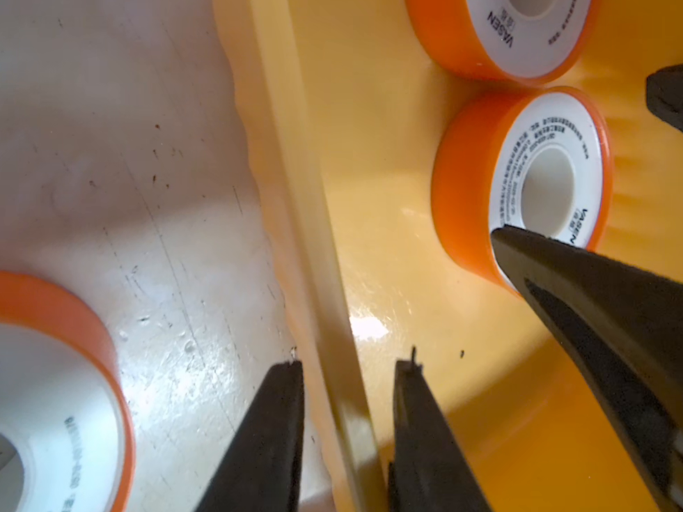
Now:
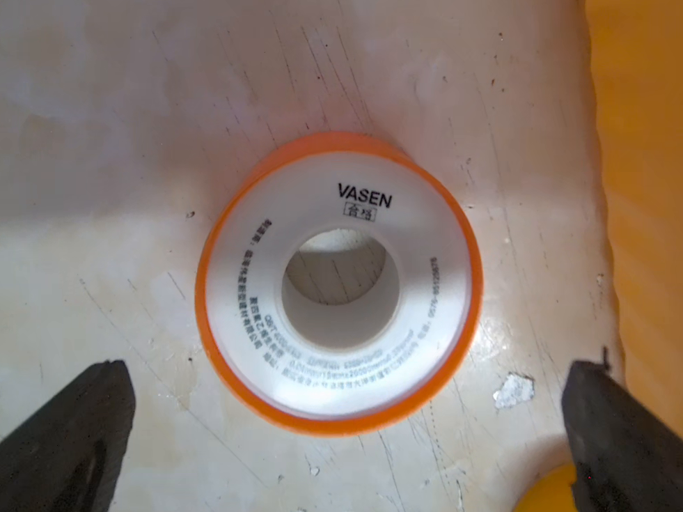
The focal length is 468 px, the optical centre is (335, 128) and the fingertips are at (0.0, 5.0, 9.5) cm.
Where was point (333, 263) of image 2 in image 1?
out of view
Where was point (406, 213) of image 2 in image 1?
[22, 378]
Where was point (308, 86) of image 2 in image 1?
out of view
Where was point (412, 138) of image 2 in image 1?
[55, 259]
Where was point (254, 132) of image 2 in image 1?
out of view
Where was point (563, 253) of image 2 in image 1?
[255, 338]
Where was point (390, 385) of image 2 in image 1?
out of view
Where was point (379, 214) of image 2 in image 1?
out of view
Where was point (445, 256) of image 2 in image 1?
[86, 411]
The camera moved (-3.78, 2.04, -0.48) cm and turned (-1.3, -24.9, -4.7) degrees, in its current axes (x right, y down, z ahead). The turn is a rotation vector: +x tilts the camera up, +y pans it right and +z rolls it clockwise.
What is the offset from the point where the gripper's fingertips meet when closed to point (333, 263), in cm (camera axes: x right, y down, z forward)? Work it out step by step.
Match in image 1: out of view, so can't triangulate
Depth ≈ 13.9 cm
Right of the camera ≈ -0.1 cm
Down from the camera ≈ 3.7 cm
Offset = (right, down, depth) - fingertips = (-0.1, 3.7, 13.9) - (0.0, 5.0, 9.5) = (-0.1, -1.3, 4.4) cm
Would closing now pinch that exact spot? no
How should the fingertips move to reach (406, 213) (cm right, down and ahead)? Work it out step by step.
Match in image 1: (22, 378)
Lens distortion: small
Without the rotation = (22, 378) rotated by (1.3, 24.9, 4.7) degrees = (249, 311)
Shift in x = 249 - 406 = -157 px
Pixels from centre = 249 - 335 = -86 px
Depth = (focal length * move right - pixels from centre * move ahead) / shift = (468 * (-3.78) - (-86) * (-0.48)) / (-157) = (-1769.04 - 41.28) / (-157) = -1810.32 / (-157) = 11.5 cm
Right of the camera ≈ 1.7 cm
Down from the camera ≈ 1.9 cm
Offset = (right, down, depth) - fingertips = (1.7, 1.9, 11.5) - (0.0, 5.0, 9.5) = (1.7, -3.1, 2.0) cm
Would closing now pinch that exact spot? no
